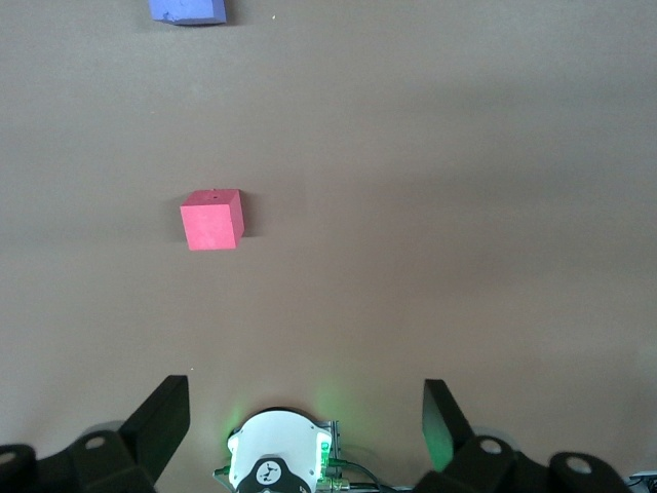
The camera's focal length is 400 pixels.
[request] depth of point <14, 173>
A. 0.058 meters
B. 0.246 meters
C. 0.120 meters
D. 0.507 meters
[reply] D
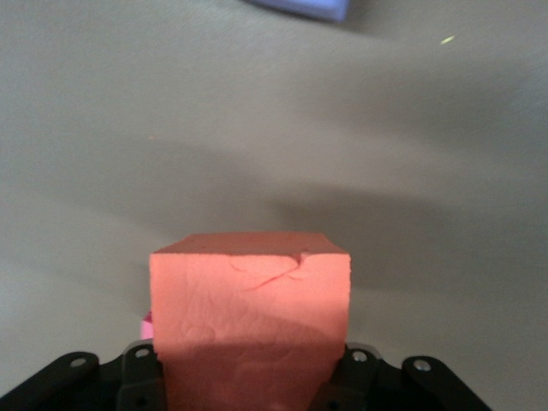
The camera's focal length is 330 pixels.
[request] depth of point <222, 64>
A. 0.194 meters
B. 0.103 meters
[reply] A
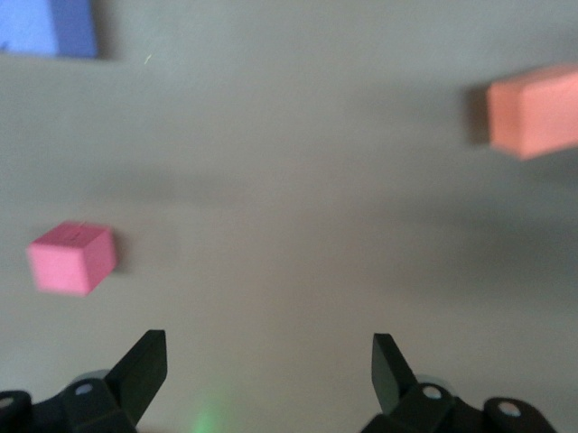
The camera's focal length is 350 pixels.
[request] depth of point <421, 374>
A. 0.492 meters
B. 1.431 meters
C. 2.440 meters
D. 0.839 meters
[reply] A
